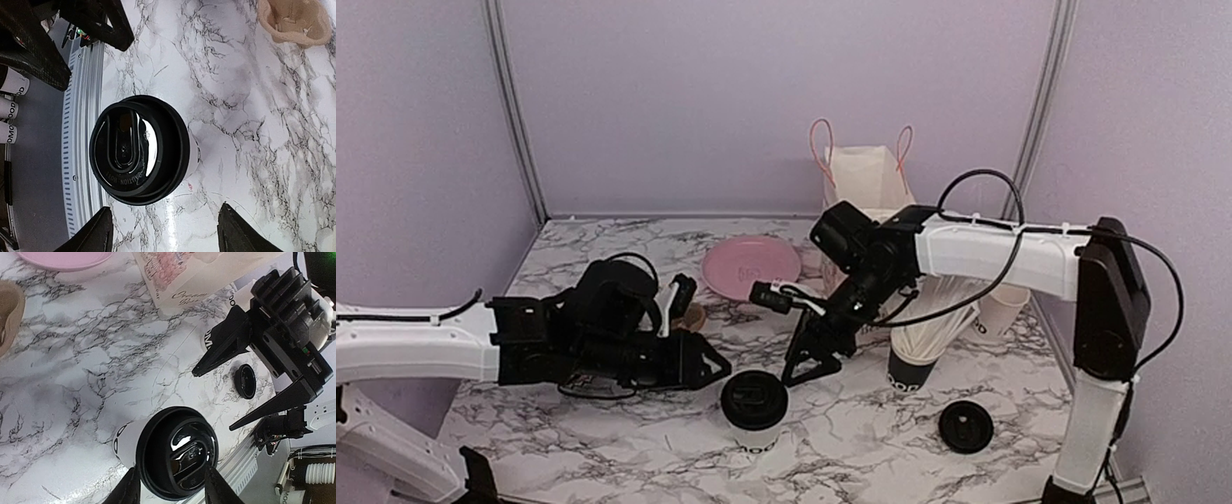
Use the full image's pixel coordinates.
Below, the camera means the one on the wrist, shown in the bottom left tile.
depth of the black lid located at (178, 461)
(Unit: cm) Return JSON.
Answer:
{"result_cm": 13.4}
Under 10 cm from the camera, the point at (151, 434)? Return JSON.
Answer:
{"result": false}
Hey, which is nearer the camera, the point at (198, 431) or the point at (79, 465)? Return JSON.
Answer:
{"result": "point at (198, 431)"}
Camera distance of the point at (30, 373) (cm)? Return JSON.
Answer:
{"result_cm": 17.6}
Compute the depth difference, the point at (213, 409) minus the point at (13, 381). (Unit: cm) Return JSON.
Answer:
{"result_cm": 19.1}
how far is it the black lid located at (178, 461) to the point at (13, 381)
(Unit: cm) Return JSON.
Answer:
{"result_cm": 20.6}
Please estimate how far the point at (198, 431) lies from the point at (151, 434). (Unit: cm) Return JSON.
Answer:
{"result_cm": 4.4}
